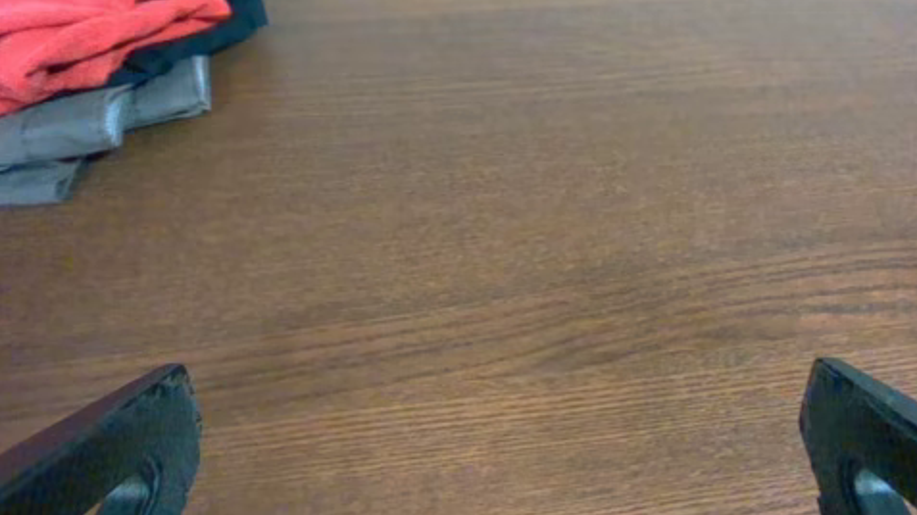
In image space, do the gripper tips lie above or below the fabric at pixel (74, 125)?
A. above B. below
B
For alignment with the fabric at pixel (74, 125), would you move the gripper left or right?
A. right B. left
B
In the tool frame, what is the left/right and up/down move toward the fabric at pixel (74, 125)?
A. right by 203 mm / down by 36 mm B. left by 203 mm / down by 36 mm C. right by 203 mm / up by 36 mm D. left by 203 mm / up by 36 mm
B
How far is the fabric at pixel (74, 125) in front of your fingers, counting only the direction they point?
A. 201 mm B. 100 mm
A
